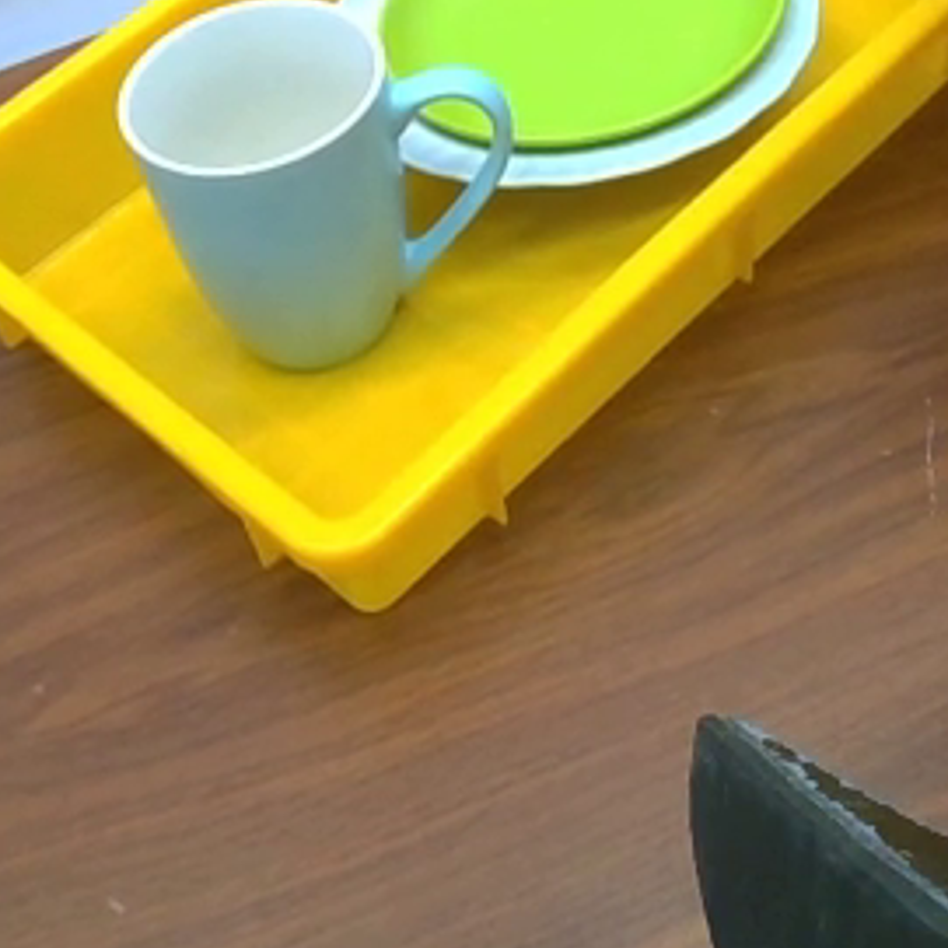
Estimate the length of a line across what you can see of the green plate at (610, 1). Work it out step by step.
Actual span ≈ 14.8 cm
Edge pixels: (383, 12), (781, 12)
Span in pixels = 781 - 383 = 398 px
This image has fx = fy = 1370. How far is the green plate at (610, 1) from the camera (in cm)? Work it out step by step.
Depth = focal length · actual span / span in pixels = 1370 · 14.8 / 398 = 50.9 cm
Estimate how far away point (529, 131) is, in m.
0.477
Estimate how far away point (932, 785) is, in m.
0.364
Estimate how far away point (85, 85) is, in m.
0.507
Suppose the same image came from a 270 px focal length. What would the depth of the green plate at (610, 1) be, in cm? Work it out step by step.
Depth = focal length · actual span / span in pixels = 270 · 14.8 / 398 = 10.0 cm
